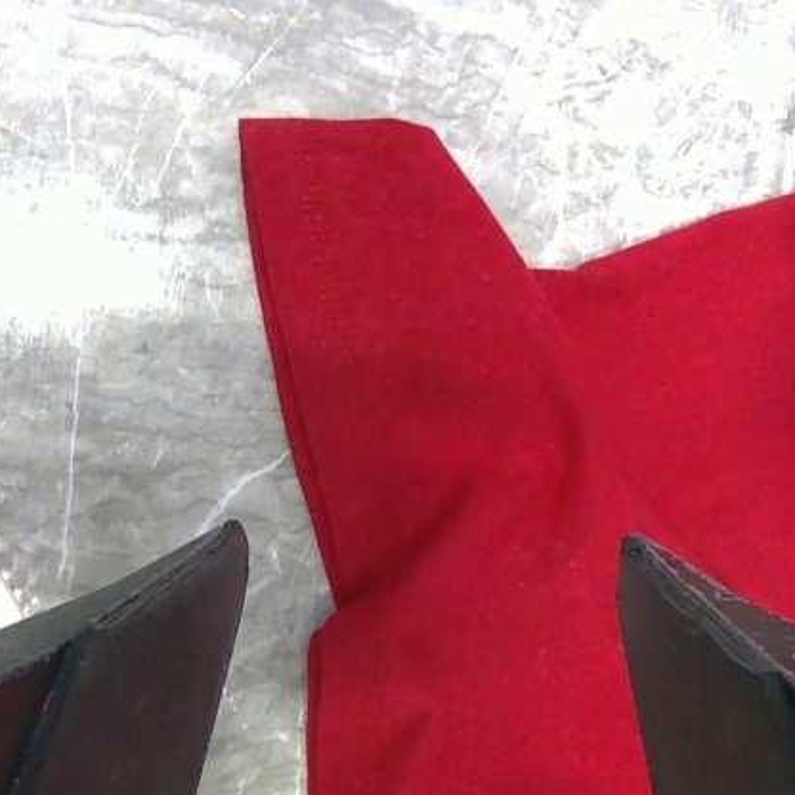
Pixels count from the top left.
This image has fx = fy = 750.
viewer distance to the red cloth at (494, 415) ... 29.2 cm
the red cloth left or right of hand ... right
